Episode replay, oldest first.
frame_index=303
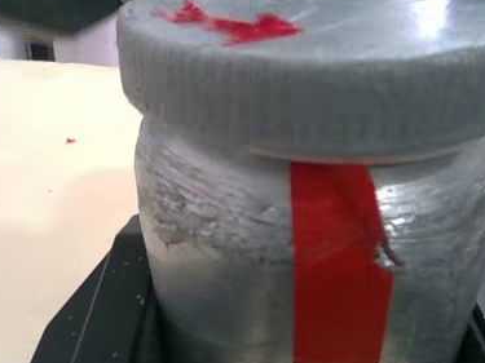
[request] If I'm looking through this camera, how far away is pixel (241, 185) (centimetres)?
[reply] 5.4 cm.
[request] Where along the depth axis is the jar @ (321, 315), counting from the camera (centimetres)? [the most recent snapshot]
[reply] 5.6 cm.
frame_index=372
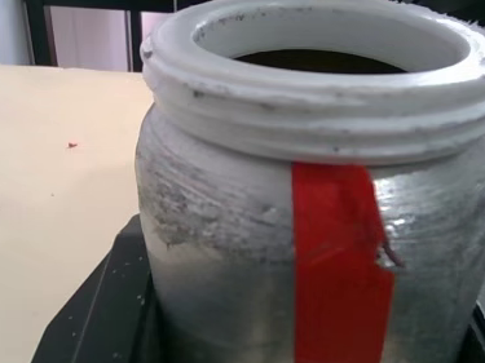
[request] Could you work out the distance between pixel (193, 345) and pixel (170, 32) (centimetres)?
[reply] 3.9 cm.
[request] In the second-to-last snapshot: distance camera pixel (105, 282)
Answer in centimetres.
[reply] 6.8 cm.
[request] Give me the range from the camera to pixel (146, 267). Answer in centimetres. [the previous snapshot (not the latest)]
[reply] 7.0 cm.
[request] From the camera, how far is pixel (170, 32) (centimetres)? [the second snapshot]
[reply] 6.2 cm.
